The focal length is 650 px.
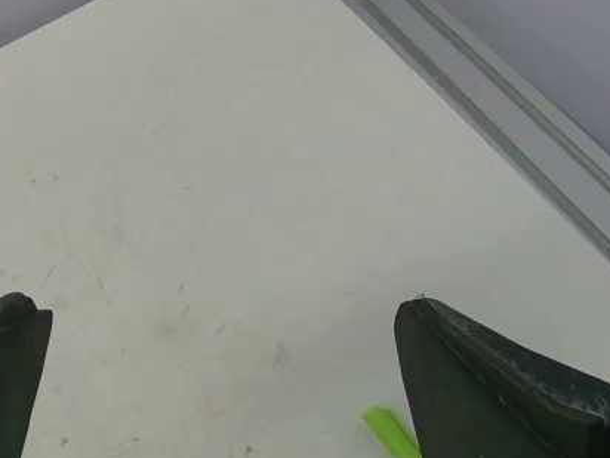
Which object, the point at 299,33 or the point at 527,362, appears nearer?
the point at 527,362

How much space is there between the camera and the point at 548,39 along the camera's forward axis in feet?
1.48

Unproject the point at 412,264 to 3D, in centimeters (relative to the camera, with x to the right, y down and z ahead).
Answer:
(6.1, 2.1, 38.2)

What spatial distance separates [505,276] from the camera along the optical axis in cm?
37.1

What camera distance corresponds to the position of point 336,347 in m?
0.36

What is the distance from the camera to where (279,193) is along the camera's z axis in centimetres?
42.1

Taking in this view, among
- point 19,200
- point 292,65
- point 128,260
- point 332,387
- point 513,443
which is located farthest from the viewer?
point 292,65

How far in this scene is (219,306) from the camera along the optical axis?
383 mm

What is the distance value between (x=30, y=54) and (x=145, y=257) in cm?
25.0

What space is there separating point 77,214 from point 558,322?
30.7 cm

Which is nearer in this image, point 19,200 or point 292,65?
point 19,200

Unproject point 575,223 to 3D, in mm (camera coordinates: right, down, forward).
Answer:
(157, -3, 396)

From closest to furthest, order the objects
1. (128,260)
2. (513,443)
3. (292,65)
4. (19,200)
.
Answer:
(513,443)
(128,260)
(19,200)
(292,65)

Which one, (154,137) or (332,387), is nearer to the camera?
(332,387)

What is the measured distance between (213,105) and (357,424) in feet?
0.83

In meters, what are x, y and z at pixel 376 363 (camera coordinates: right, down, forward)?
(0.038, 0.073, 0.353)

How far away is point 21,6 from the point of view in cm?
53.3

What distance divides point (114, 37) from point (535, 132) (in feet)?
1.11

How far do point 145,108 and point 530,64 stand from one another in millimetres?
283

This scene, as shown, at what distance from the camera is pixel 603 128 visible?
0.45 m

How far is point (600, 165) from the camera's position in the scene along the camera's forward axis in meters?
0.42

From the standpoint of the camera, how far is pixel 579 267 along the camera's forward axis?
368mm

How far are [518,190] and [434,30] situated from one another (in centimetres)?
16.4
